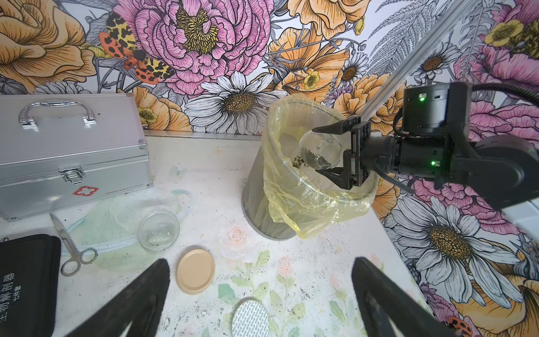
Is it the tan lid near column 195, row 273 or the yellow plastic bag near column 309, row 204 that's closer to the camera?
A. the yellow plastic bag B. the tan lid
A

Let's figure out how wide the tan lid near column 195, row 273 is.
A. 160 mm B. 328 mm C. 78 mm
C

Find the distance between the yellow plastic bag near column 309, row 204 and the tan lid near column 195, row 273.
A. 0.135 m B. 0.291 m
B

